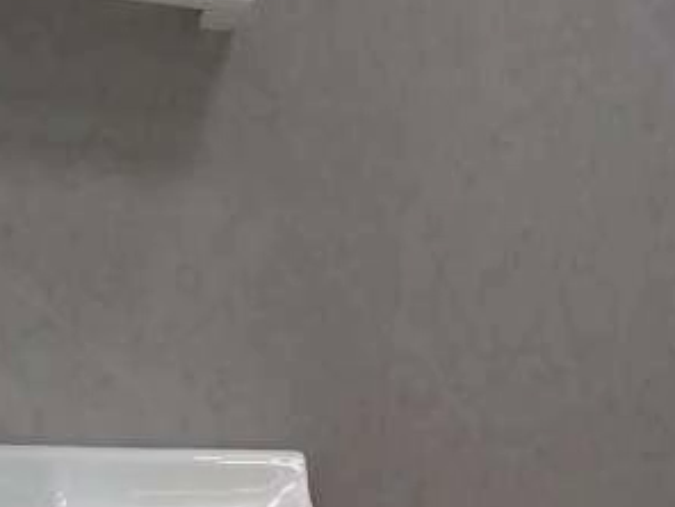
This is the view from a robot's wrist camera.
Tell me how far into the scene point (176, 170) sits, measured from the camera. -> 78.2 cm.
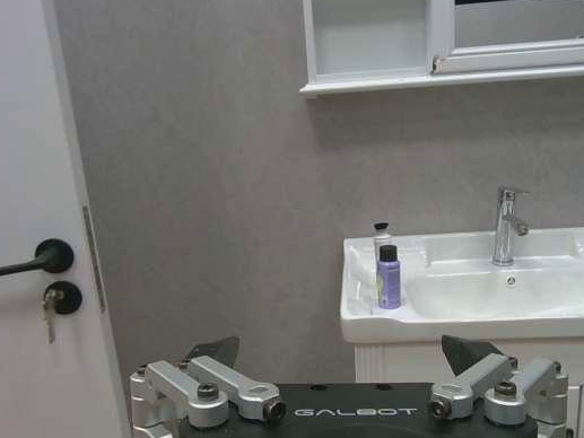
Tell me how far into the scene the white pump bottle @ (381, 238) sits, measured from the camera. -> 93.5 cm.
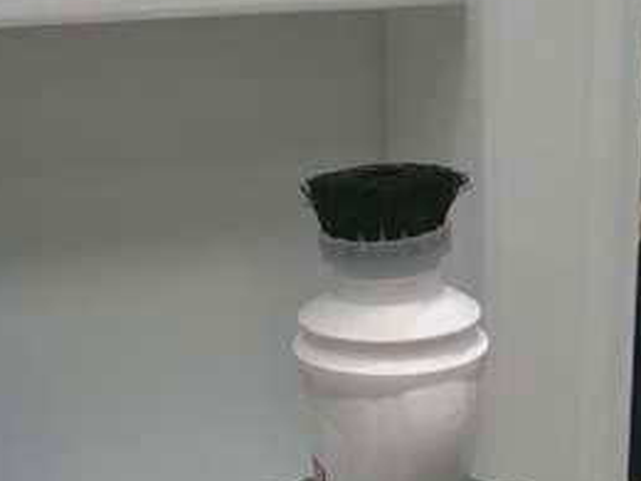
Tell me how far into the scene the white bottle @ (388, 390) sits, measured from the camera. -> 18.8 cm.
